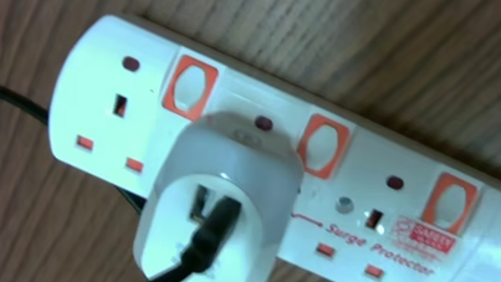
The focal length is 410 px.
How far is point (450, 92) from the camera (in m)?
0.16
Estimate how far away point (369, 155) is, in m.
0.15
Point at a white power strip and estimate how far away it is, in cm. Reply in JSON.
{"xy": [417, 230], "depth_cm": 15.7}
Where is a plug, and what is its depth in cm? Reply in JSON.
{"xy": [231, 164], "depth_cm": 12.3}
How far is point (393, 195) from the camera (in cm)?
15.4
